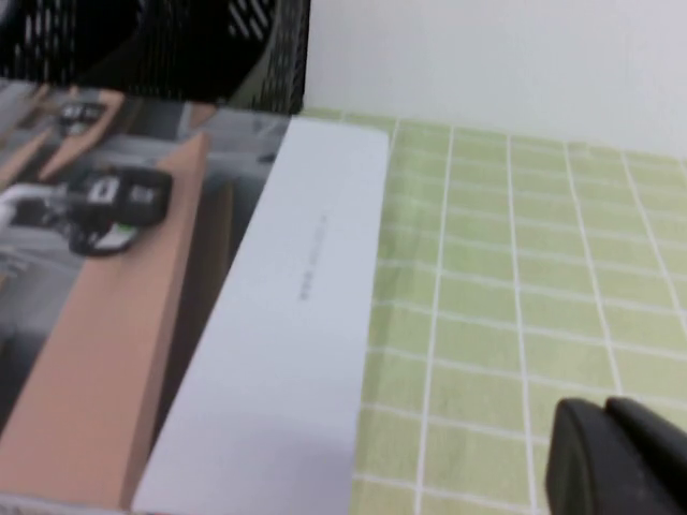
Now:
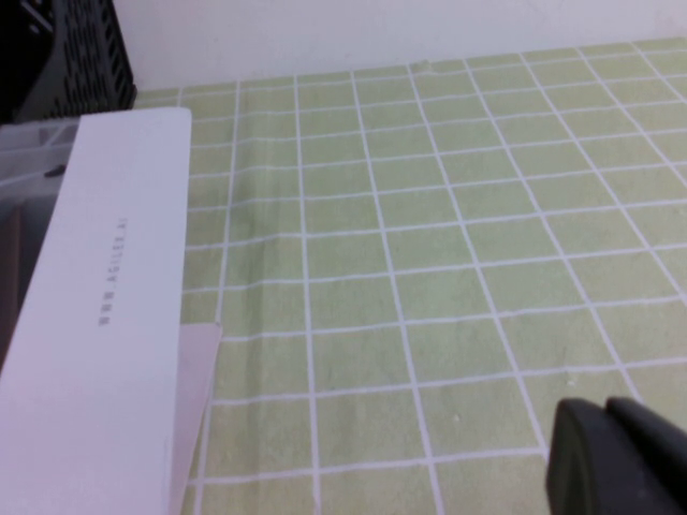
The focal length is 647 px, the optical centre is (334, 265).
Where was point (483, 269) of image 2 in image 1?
[614, 349]
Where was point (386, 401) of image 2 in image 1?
[497, 445]
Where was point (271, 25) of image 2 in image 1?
[444, 75]
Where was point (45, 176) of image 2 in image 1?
[257, 160]
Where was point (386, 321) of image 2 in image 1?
[508, 371]
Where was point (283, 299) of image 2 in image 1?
[411, 324]
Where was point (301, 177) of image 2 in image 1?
[444, 218]
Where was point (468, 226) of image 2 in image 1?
[604, 305]
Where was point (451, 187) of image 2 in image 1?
[592, 264]
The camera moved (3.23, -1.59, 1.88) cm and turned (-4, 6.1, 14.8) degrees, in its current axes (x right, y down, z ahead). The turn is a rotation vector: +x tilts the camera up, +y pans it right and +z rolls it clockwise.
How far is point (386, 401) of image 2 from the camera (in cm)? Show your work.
Match in image 1: (497, 445)
Lens distortion: small
With the camera's turn undone = (497, 445) rotated by (4, -6.1, -14.8) degrees = (457, 357)
Shift in x = 457 − 386 = 71 px
Pixels from centre = 457 − 334 = 123 px
Depth = (focal length × move right − pixels from centre × move ahead) / shift = (647 × 3.23 − 123 × 1.88) / 71 = (2089.81 − 231.24) / 71 = 1858.57 / 71 = 26.2 cm
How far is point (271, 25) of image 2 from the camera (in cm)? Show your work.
Match in image 1: (444, 75)
Lens distortion: small
With the camera's turn undone = (444, 75) rotated by (4, -6.1, -14.8) degrees = (318, 14)
Shift in x = 318 − 271 = 47 px
Pixels from centre = 318 − 334 = -16 px
Depth = (focal length × move right − pixels from centre × move ahead) / shift = (647 × 3.23 − (-16) × 1.88) / 47 = (2089.81 − (-30.08)) / 47 = 2119.89 / 47 = 45.1 cm
